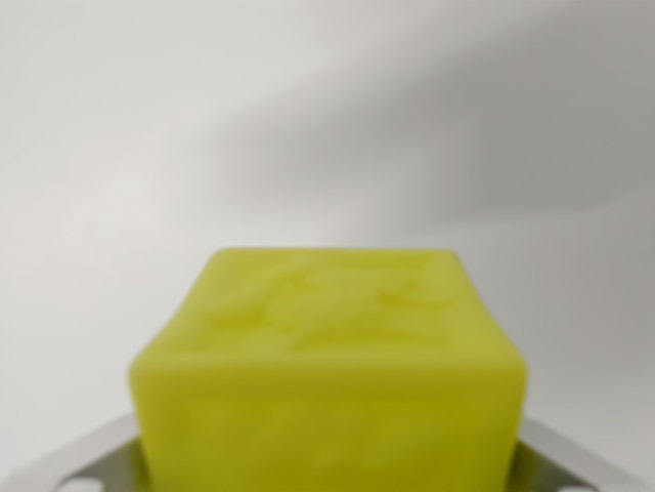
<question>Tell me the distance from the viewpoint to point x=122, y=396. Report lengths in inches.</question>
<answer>10.3 in</answer>
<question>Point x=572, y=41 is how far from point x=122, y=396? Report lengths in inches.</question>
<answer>10.3 in</answer>
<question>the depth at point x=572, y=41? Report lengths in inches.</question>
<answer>8.3 in</answer>
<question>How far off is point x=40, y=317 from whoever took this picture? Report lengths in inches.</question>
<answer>9.8 in</answer>
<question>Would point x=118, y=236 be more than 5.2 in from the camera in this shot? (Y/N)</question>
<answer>Y</answer>
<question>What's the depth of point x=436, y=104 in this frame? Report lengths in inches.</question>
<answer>8.6 in</answer>
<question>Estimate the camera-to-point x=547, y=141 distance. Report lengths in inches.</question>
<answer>8.8 in</answer>
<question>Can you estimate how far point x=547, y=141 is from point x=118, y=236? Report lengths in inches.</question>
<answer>7.6 in</answer>
